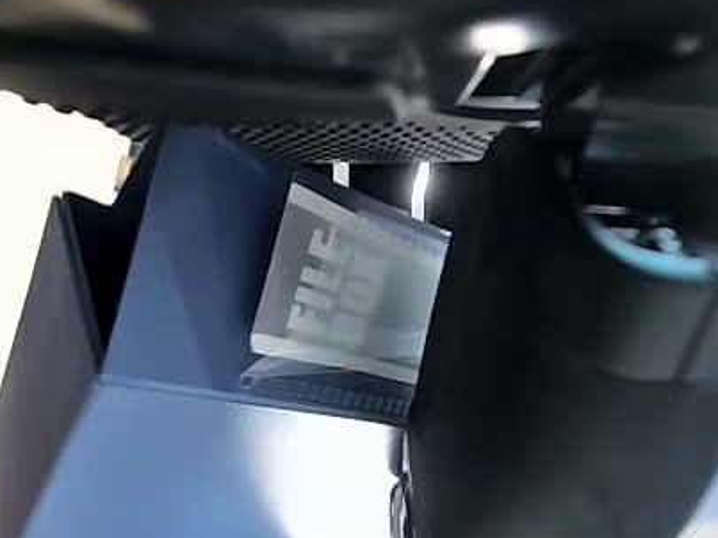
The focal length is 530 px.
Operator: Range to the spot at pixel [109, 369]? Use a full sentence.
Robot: Measured from the camera, the spot at pixel [109, 369] is 0.069m away.
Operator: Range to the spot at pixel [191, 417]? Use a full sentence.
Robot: Measured from the camera, the spot at pixel [191, 417] is 0.080m away.
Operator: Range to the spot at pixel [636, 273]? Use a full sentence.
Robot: Measured from the camera, the spot at pixel [636, 273] is 0.043m away.
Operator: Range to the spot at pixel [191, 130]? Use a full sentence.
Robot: Measured from the camera, the spot at pixel [191, 130] is 0.074m away.
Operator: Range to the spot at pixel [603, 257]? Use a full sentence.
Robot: Measured from the camera, the spot at pixel [603, 257] is 0.044m away.
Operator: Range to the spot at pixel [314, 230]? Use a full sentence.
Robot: Measured from the camera, the spot at pixel [314, 230] is 0.083m away.
